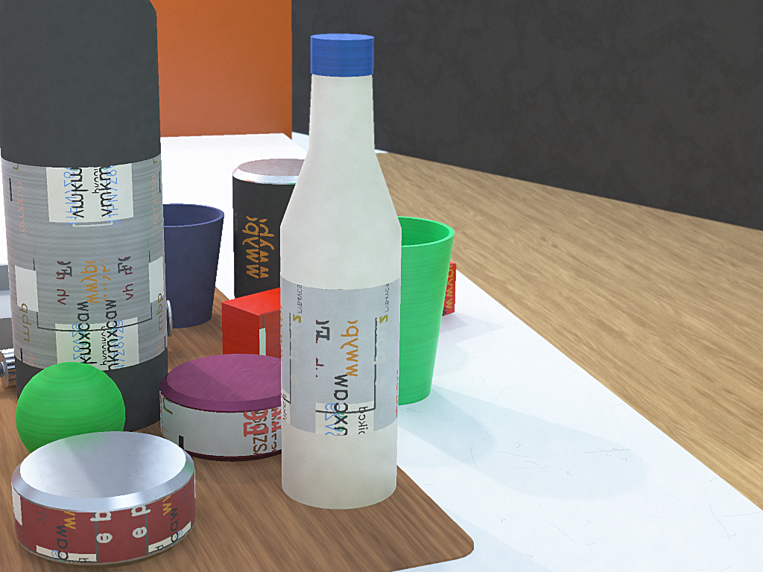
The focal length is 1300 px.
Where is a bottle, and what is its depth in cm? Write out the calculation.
Pixel: (340, 296)
Edges: (340, 33), (340, 509)
Size in pixels = 509 − 33 = 476 px
Actual size ≈ 23.4 cm
Depth = focal length × actual size ÷ size in pixels = 1300 × 23.4 ÷ 476 = 63.9 cm
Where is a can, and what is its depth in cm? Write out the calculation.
Pixel: (103, 499)
Edges: (13, 506), (194, 493)
Size in pixels = √((194 − 13)² + (506 − 493)²) = 181 px
Actual size ≈ 8.2 cm
Depth = focal length × actual size ÷ size in pixels = 1300 × 8.2 ÷ 181 = 58.9 cm
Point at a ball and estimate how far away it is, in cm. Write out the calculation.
Pixel: (68, 404)
Edges: (15, 415), (118, 390)
Size in pixels = √((118 − 15)² + (415 − 390)²) = 106 px
Actual size ≈ 5.4 cm
Depth = focal length × actual size ÷ size in pixels = 1300 × 5.4 ÷ 106 = 66.2 cm
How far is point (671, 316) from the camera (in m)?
3.39
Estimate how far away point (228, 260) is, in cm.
110.7
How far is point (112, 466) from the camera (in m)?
0.61
